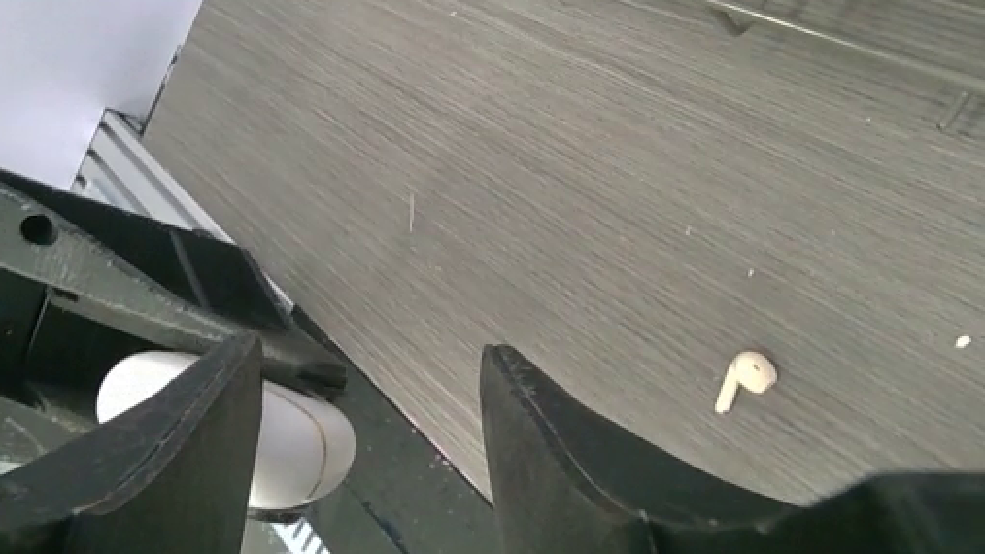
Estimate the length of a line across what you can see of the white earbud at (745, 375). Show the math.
Real size ≈ 2.4 cm
Edge pixels: (721, 388), (771, 362)
Size in the image = √((771 - 721)² + (388 - 362)²) = 56 px
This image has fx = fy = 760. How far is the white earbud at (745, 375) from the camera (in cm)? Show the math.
Distance = focal length · real size / size in the image = 760 · 2.4 / 56 = 32.6 cm
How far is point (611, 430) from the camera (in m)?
0.096
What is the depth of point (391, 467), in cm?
44.8
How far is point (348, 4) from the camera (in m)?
0.523
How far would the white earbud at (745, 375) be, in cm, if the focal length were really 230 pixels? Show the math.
Distance = focal length · real size / size in the image = 230 · 2.4 / 56 = 9.9 cm
